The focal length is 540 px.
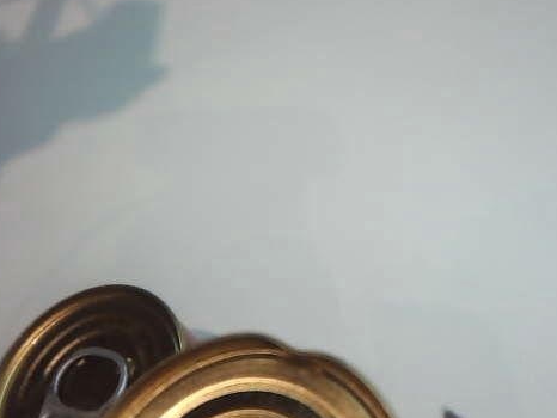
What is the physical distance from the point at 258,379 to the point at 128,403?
0.020m

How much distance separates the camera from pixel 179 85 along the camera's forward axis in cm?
25.6

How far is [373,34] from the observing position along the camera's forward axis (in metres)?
0.238

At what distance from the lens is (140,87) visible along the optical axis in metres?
0.264

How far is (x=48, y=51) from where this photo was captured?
1.011 ft

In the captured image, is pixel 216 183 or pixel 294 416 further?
pixel 216 183

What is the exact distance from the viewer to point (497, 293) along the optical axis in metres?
0.155

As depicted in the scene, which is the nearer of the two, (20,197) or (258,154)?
(258,154)

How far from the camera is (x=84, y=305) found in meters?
0.148

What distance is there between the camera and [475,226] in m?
0.169

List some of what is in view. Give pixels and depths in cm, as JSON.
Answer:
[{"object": "lone can", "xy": [80, 374], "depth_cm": 13.8}]

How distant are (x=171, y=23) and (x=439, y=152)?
16.9 cm

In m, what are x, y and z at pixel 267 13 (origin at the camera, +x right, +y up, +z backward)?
(-0.005, 0.096, -0.270)

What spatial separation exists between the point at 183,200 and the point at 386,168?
3.11 inches

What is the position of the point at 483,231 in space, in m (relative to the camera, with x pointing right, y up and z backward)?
(0.064, -0.007, -0.167)

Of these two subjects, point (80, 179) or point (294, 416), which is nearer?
point (294, 416)

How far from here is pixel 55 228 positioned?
22.5 cm

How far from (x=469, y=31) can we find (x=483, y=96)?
3.9 centimetres
